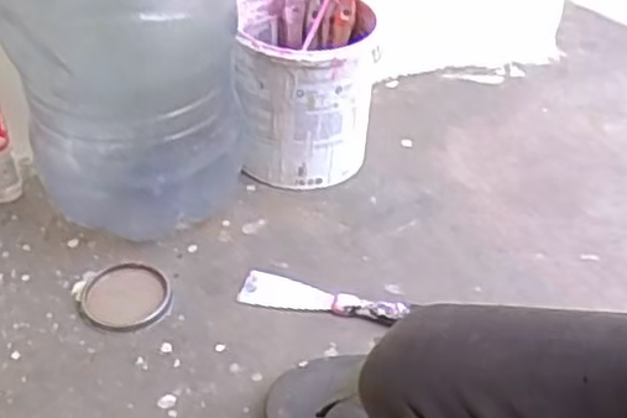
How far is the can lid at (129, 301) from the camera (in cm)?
86.9
